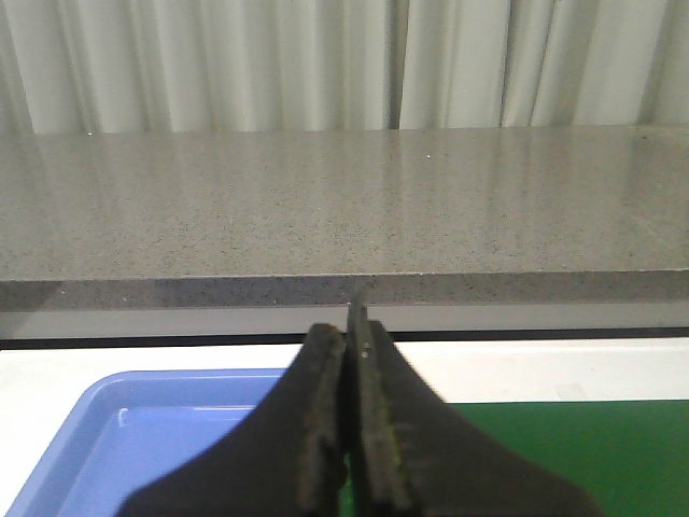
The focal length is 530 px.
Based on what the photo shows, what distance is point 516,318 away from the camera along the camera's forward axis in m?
0.625

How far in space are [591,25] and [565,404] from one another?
3.139ft

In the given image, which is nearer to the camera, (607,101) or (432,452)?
(432,452)

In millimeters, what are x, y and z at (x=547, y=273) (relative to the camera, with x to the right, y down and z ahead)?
(225, 43, 592)

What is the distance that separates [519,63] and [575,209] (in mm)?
511

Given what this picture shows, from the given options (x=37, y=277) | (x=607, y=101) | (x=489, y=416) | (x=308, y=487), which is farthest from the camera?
(x=607, y=101)

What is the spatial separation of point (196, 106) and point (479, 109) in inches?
24.76

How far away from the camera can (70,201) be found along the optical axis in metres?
0.804

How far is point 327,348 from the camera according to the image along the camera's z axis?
10.3 centimetres

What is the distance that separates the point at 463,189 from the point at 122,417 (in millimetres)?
573

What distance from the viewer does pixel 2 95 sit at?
1126 mm

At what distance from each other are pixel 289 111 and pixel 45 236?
635mm

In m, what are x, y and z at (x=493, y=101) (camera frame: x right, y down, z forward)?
(0.326, -0.292, 1.168)

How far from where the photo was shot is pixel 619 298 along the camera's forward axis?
604 mm

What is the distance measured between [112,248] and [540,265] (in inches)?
20.22

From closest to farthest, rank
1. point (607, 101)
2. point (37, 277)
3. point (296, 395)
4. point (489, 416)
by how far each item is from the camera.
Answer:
point (296, 395) → point (489, 416) → point (37, 277) → point (607, 101)

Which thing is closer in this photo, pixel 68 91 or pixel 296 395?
pixel 296 395

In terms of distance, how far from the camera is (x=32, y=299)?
60.1cm

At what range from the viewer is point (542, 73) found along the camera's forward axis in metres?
1.142

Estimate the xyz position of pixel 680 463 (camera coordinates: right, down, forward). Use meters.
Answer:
(0.242, 0.165, 0.383)

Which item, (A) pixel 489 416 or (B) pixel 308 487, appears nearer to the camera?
(B) pixel 308 487

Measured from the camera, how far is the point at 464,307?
2.019 feet

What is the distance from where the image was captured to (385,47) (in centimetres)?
111.5
